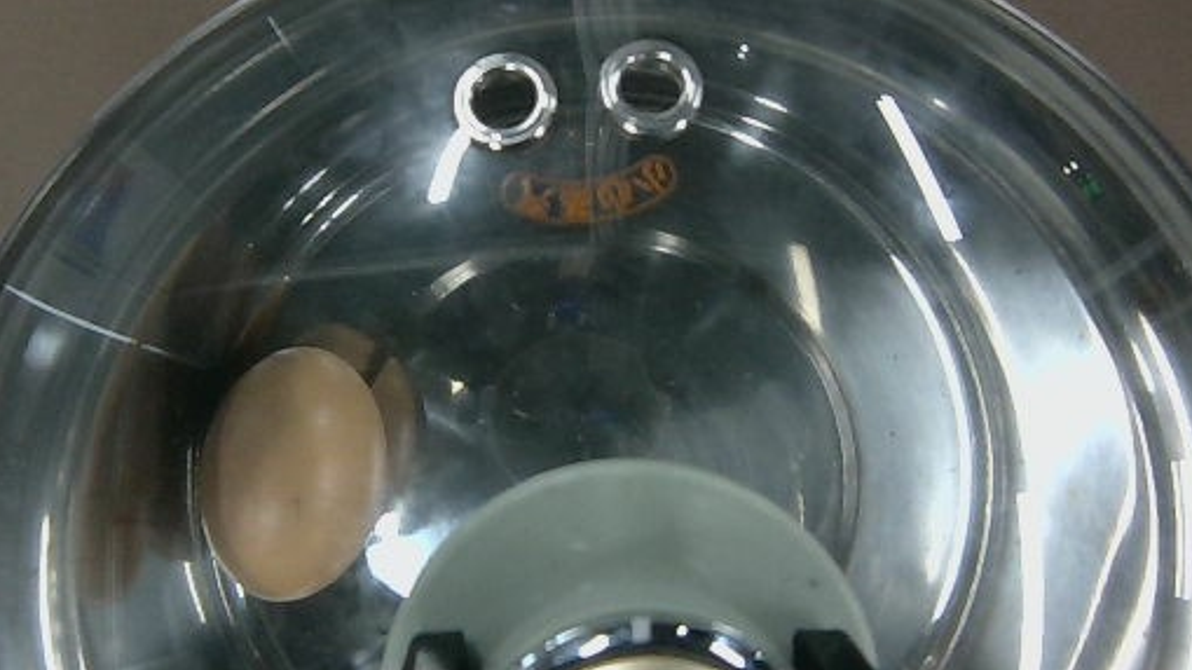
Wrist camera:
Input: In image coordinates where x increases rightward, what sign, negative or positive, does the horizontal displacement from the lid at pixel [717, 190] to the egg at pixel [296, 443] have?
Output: negative
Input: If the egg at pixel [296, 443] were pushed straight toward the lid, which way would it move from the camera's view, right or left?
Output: right
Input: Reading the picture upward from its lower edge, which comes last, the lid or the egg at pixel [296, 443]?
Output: the lid
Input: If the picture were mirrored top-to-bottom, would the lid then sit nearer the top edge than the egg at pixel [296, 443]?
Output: no
